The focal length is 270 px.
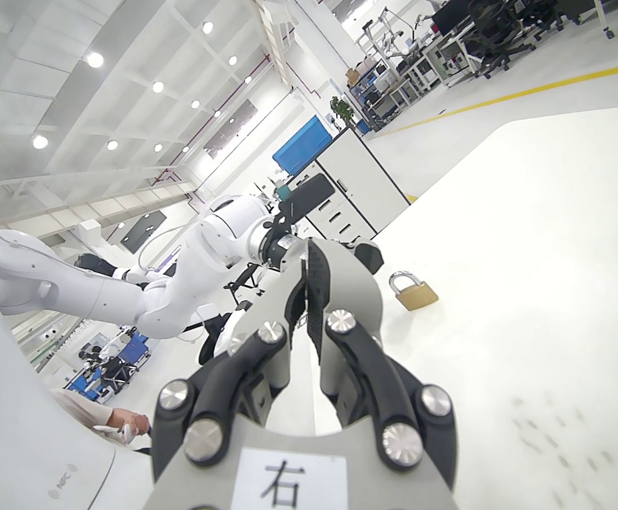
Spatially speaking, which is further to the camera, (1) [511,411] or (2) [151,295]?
(2) [151,295]

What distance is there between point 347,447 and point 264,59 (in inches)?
323.59

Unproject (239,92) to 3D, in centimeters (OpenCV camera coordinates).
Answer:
(-169.2, -401.1, 649.3)

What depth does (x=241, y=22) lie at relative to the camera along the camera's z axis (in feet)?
18.278

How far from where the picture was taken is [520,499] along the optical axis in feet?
0.554

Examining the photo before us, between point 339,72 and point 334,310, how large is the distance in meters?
7.450

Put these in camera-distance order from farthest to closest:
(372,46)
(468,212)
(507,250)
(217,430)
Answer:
1. (372,46)
2. (468,212)
3. (507,250)
4. (217,430)

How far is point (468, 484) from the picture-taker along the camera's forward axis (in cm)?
19.8

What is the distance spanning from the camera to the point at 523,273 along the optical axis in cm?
30.1

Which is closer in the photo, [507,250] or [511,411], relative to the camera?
[511,411]

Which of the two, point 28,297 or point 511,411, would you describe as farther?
point 28,297

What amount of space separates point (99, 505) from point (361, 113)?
749.9 centimetres

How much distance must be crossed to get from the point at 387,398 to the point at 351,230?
222.1 centimetres

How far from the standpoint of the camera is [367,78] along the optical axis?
6110 millimetres

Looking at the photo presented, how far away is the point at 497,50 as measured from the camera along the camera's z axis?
12.010 feet

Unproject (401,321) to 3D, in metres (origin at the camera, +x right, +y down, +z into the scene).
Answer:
(0.131, 0.094, 0.389)

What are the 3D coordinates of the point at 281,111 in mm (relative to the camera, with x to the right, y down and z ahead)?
(-680, -3652, 6844)

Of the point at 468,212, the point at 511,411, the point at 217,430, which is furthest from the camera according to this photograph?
the point at 468,212

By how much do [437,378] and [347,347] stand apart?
251mm

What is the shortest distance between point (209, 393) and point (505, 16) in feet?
17.224

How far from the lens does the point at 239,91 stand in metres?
6.487

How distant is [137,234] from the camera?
660.1 centimetres

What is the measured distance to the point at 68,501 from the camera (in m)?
0.254
